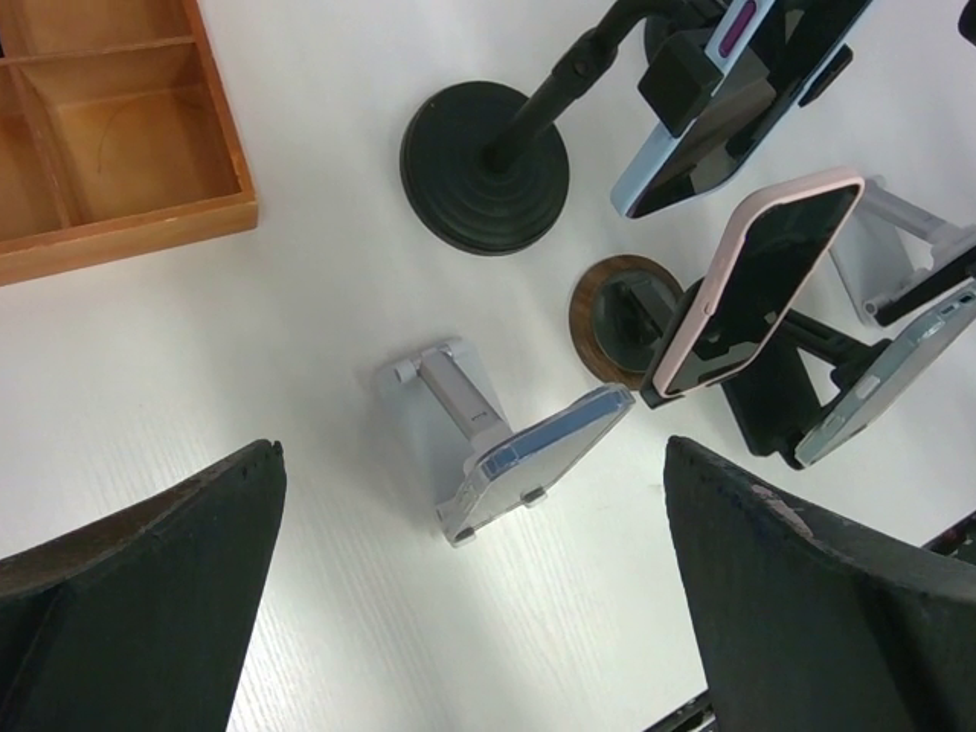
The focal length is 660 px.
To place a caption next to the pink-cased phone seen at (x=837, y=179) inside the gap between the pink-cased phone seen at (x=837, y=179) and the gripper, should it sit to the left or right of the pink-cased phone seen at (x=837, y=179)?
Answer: left
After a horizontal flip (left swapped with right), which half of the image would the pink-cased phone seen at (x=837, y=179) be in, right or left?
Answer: left
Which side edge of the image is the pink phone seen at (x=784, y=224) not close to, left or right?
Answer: left
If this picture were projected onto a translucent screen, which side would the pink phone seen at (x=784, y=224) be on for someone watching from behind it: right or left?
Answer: left
